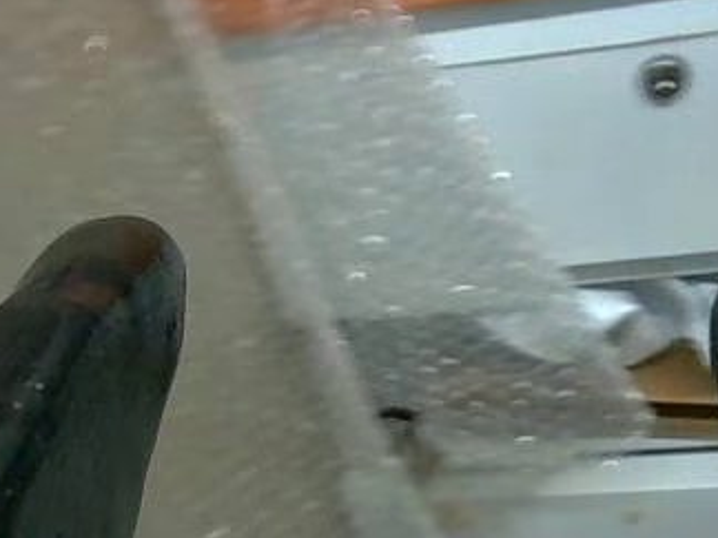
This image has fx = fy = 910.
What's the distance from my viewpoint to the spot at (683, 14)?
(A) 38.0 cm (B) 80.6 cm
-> A
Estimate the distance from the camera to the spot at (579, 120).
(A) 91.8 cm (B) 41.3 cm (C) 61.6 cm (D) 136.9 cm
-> B
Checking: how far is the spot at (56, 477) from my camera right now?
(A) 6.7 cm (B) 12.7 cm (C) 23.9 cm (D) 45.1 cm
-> A
